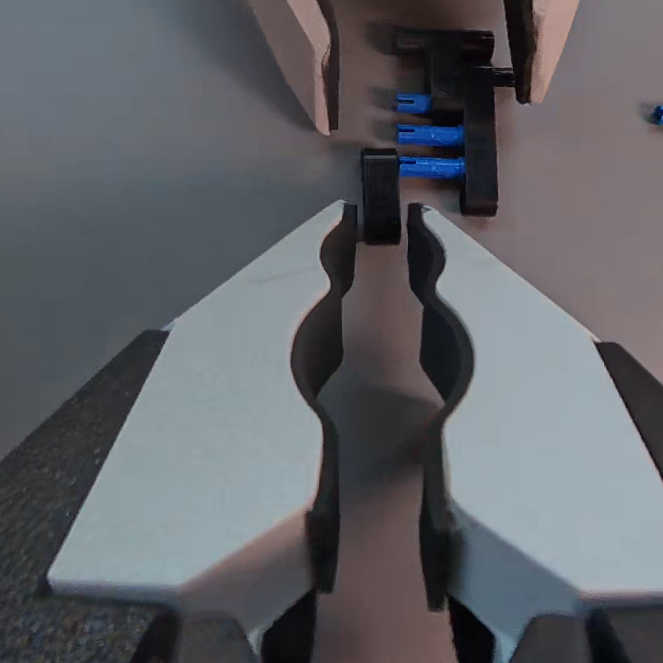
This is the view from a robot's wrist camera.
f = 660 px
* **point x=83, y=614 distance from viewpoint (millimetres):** 66
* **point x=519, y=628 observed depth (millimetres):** 74
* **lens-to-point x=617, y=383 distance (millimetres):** 85
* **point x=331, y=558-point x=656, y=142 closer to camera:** point x=331, y=558
